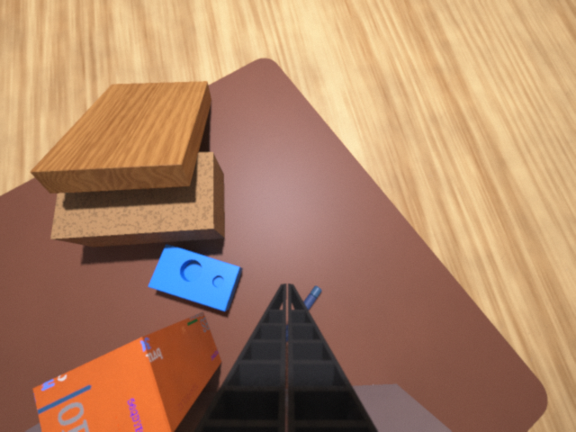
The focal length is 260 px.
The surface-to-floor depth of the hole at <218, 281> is 0.2 inches.
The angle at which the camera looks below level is 75°.
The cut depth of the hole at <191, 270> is 0.4 inches.
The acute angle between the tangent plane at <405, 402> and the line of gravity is 0°.
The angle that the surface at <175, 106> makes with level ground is 28°.
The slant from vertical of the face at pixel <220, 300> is 90°.
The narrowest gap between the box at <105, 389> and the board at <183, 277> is 0.3 inches.
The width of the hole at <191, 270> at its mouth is 0.7 inches.
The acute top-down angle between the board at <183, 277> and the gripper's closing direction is 17°.
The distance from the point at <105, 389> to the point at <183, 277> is 3.9 inches.
